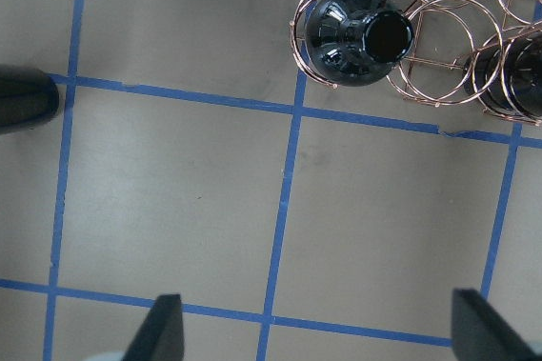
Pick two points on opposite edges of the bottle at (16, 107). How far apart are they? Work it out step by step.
Real size ≈ 6.3 cm
Opposite edges: (16, 67), (16, 130)
Apparent size = 130 - 67 = 63 px
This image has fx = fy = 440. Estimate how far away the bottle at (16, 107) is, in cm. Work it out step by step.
Distance = focal length × real size / apparent size = 440 × 6.3 / 63 = 44.0 cm
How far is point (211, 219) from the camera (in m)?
0.491
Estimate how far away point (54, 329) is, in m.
0.506
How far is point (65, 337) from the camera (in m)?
0.507
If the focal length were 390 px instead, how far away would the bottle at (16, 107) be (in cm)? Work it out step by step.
Distance = focal length × real size / apparent size = 390 × 6.3 / 63 = 39.0 cm
